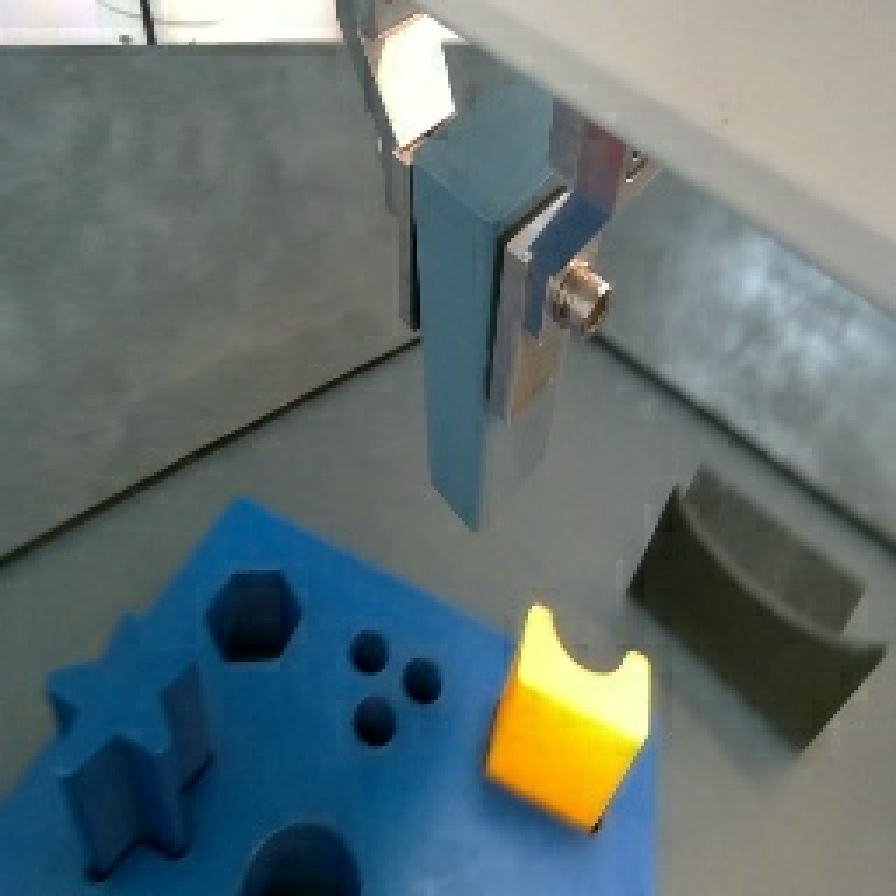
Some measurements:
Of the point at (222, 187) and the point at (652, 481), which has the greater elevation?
point at (222, 187)
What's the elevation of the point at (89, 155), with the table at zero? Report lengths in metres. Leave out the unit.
0.124
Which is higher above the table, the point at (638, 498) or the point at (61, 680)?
point at (61, 680)
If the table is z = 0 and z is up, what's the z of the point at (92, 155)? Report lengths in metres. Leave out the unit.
0.124
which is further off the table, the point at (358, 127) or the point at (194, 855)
point at (358, 127)
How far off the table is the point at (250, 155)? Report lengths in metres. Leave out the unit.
0.116
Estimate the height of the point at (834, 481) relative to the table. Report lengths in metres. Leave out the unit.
0.017
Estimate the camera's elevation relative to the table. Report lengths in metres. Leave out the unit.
0.264
